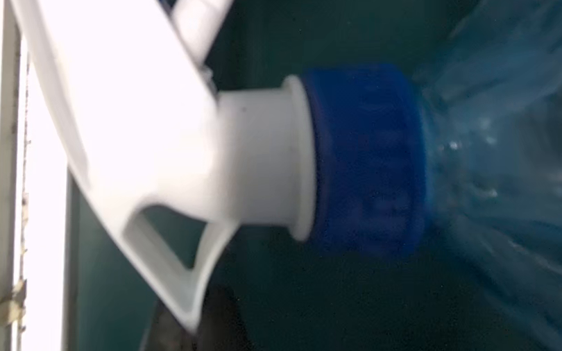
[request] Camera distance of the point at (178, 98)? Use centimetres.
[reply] 8.5 centimetres
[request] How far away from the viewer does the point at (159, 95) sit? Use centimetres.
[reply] 8.5 centimetres
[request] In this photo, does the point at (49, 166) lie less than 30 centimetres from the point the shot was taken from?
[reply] Yes
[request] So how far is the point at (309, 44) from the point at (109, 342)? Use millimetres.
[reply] 87 millimetres
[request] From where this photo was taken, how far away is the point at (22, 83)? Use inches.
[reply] 4.2 inches
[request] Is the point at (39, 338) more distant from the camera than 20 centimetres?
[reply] No
